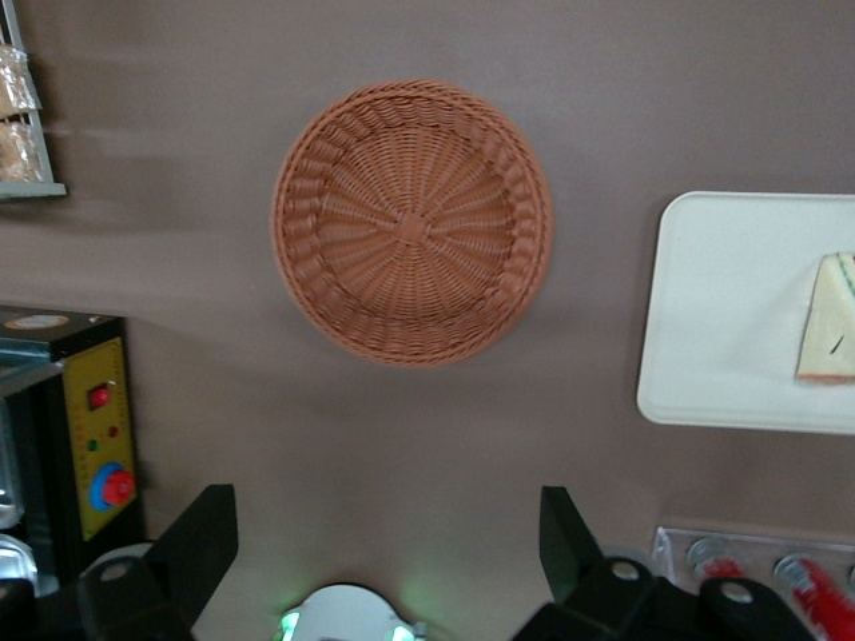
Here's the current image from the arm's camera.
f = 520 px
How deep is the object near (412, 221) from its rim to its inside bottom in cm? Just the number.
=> 4.6
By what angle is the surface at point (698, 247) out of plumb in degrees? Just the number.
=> 90
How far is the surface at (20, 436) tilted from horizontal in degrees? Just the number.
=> 10
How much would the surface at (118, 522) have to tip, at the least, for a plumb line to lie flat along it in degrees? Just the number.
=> 2
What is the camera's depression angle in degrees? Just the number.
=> 75
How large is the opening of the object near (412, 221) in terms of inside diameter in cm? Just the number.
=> 27.4
